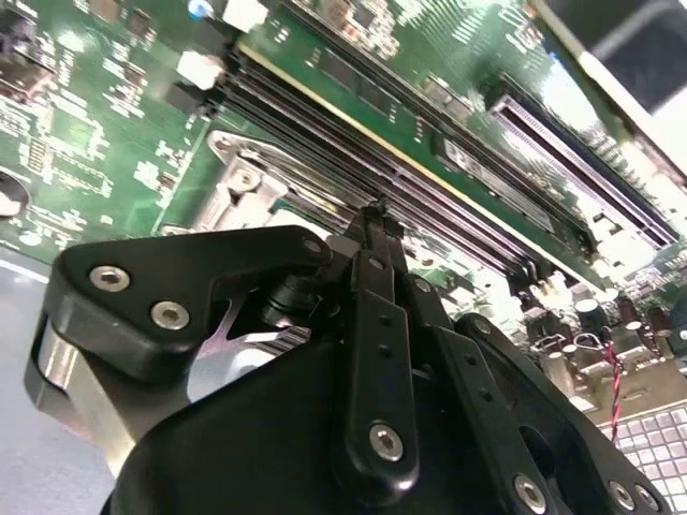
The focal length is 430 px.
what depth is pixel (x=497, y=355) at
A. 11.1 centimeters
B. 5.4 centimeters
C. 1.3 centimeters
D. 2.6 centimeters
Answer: A.
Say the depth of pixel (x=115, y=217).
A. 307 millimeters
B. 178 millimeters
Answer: B.
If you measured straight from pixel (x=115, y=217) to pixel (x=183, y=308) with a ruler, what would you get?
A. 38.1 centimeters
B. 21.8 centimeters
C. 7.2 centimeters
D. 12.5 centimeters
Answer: D.
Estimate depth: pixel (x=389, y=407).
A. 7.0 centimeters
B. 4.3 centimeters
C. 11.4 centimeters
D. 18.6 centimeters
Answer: A.
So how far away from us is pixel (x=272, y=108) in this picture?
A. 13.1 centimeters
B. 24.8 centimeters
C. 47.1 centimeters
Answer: A.
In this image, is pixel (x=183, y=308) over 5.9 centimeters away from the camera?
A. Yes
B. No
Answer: A.
